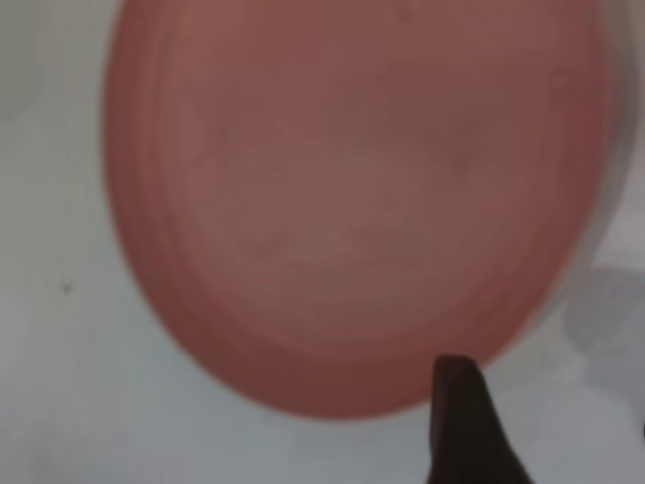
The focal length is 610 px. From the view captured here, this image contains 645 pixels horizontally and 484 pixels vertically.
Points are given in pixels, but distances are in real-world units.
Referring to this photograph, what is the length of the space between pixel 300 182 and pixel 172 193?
0.224 ft

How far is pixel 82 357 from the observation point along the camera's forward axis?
32.3 cm

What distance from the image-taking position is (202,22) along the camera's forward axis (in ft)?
0.832

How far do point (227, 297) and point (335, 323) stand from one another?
0.053m

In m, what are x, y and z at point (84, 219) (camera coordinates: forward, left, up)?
(0.312, 0.118, 0.014)

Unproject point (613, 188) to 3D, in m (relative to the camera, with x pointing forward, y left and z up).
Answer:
(0.177, -0.085, 0.017)

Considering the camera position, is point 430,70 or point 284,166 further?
point 284,166

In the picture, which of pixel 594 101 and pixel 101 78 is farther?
pixel 101 78

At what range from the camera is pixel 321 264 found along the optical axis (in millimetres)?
231

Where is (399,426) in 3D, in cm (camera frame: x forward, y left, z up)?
(22.2, -3.0, -6.4)

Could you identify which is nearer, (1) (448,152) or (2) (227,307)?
(1) (448,152)

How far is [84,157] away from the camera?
308 millimetres

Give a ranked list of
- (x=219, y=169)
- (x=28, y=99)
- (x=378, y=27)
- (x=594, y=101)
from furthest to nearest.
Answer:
(x=28, y=99) → (x=219, y=169) → (x=378, y=27) → (x=594, y=101)

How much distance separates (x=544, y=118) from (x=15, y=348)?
313 millimetres

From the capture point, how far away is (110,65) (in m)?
0.277

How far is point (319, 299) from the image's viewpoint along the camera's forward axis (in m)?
0.234

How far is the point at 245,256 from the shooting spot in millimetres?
252

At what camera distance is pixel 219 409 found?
0.890ft

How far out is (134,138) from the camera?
276mm

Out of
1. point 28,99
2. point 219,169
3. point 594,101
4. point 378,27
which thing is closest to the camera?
point 594,101

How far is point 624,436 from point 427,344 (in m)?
0.063

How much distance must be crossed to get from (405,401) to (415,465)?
25 mm
